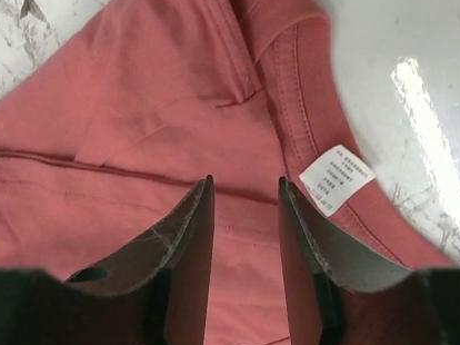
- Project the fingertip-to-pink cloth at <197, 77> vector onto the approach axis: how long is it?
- ~69 millimetres
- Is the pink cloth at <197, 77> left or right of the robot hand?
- left
